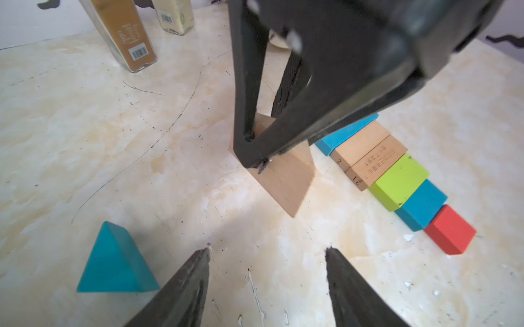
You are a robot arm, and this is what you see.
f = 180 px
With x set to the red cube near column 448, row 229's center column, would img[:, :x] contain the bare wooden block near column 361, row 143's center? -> Yes
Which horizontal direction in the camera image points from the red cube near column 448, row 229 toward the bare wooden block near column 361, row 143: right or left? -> Left
